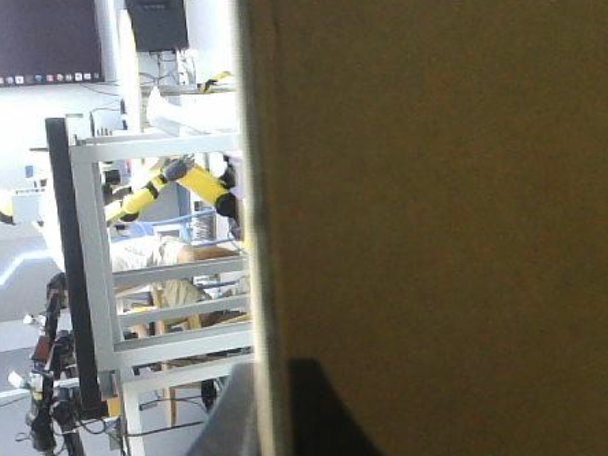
[request] Out of the point at <137, 152> and the point at <212, 392>, which is closer in?
[reply] point at <137, 152>
[request] Identify whichever of the point at <177, 123> and the point at <3, 206> lies farther from the camera.
[reply] point at <3, 206>
[request] Give the depth of the point at <81, 315> relative to the camera. I need it in m. Digits only.
[reply] 1.78
[request] From where this photo was taken, how far away is the point at <221, 180>? I need it in m. Digits only.
[reply] 3.84
[request] Distance of the point at <133, 206> from the lens? I need it in m. Digits only.
[reply] 3.58
